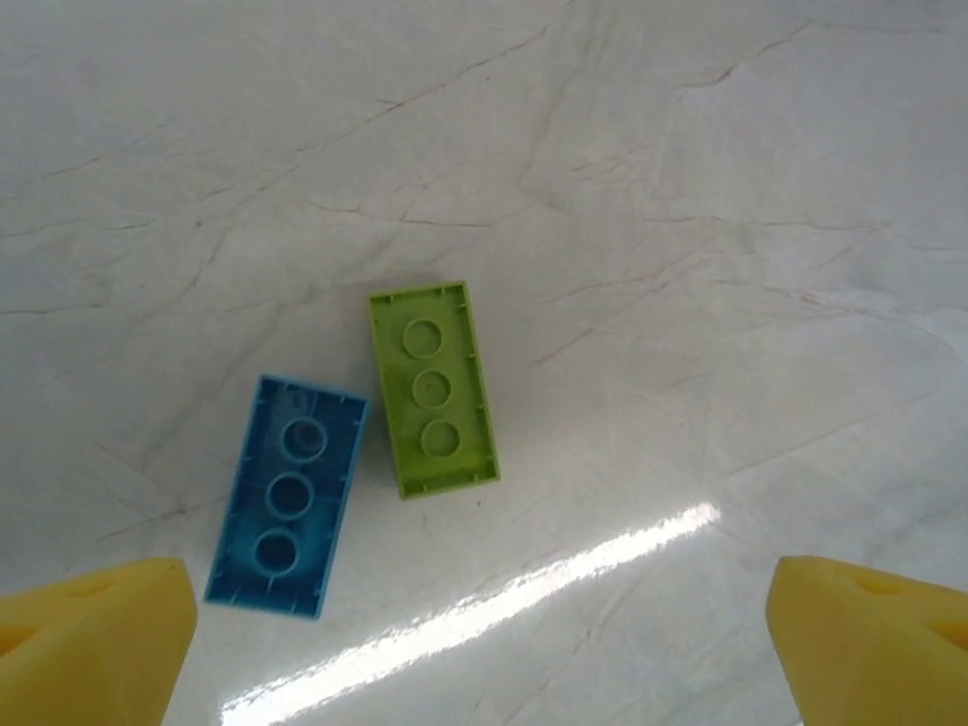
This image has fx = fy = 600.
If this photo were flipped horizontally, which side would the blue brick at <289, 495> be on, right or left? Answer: Right.
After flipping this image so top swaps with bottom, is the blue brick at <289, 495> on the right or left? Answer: Left.
